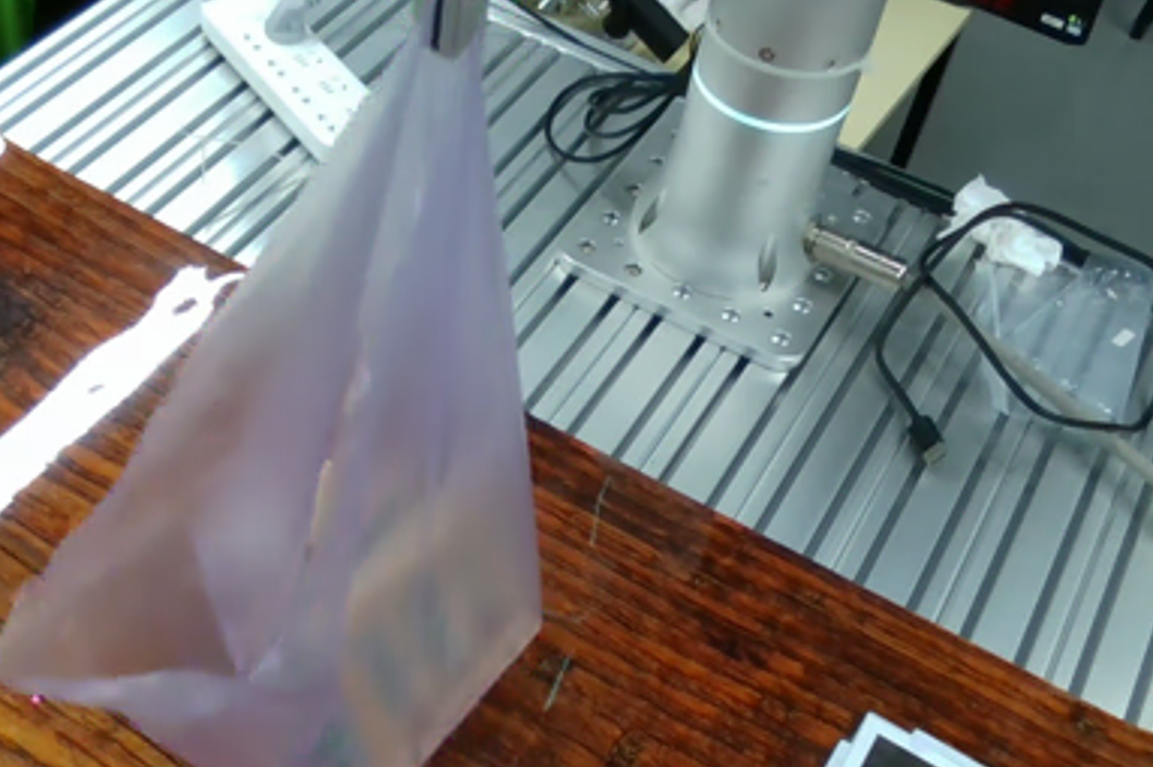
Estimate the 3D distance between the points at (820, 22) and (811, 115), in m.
0.078
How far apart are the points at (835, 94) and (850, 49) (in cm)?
3.8
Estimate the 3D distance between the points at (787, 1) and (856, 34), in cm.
5.9
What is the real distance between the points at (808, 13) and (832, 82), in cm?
6.4
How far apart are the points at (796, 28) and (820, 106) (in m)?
0.072
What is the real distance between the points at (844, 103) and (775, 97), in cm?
6.2
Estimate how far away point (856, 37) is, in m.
0.965
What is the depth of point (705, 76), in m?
1.027
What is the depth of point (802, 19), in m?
0.945
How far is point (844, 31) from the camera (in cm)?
95.5
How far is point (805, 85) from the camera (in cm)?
98.5
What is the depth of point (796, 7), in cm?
94.0
